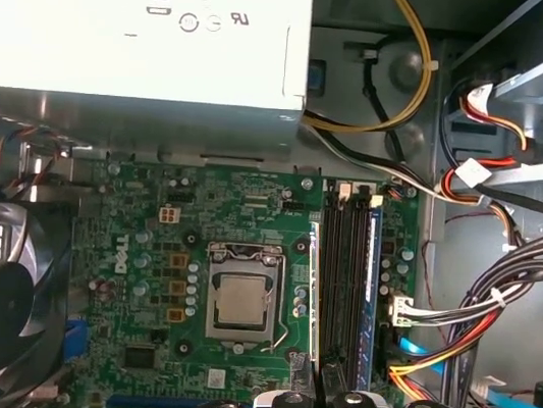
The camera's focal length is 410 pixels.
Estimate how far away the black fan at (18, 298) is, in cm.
19.5
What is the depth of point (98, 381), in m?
0.27
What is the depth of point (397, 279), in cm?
27.8
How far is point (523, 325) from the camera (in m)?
0.31
